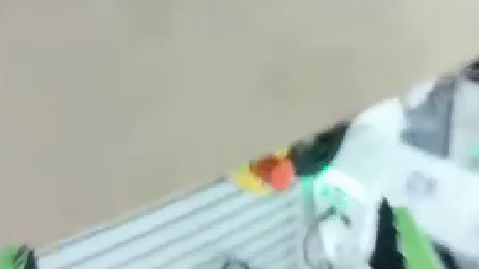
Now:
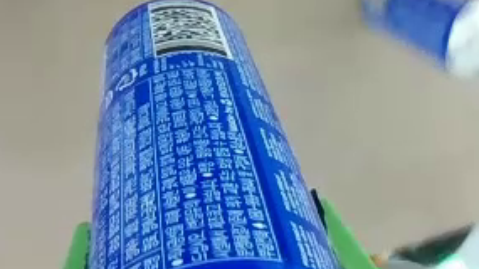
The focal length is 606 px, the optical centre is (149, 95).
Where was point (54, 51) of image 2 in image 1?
out of view
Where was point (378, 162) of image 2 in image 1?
[291, 49]
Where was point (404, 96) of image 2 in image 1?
out of view
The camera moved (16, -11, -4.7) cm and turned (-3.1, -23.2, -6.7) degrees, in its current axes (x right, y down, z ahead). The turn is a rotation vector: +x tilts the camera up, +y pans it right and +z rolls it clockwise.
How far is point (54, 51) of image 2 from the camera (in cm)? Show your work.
In image 1: out of view, so can't triangulate
Depth ≈ 45.7 cm
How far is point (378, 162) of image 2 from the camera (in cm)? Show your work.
In image 1: (291, 49)
Lens distortion: too large to triangulate
Depth ≈ 54.1 cm
